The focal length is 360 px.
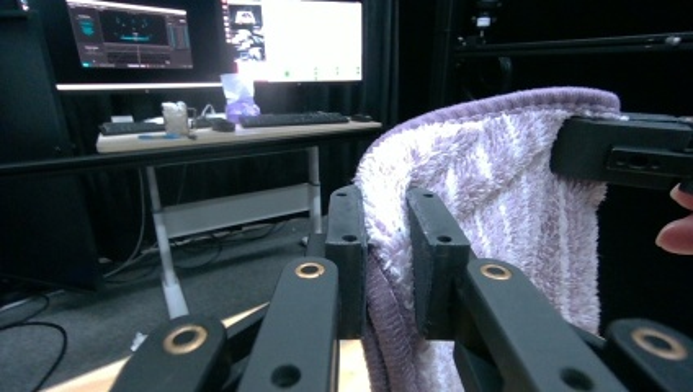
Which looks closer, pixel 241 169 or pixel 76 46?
pixel 76 46

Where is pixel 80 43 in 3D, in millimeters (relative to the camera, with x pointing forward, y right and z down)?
(1231, -930, -536)

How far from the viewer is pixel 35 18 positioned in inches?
44.44

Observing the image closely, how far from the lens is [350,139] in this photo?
4.418 ft

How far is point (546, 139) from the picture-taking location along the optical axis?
0.154 metres

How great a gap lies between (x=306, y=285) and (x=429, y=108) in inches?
60.16

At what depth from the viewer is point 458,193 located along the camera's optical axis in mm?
130

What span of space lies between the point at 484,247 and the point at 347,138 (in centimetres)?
123.0

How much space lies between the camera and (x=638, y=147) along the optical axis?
14.7 centimetres

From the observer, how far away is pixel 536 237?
14.1 centimetres

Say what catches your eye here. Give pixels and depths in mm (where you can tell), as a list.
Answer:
- keyboard (295,120): 1462 mm
- towel (491,203): 139 mm
- desk (211,136)

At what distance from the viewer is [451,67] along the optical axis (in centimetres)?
140.5

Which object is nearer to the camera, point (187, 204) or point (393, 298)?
point (393, 298)

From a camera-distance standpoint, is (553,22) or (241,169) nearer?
(553,22)

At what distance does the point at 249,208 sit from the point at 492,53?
125.8cm

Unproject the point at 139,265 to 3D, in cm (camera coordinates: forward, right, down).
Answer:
(183.8, -107.9, 36.0)

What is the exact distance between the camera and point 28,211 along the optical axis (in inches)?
53.99

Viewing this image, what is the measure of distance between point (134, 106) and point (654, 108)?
1749mm
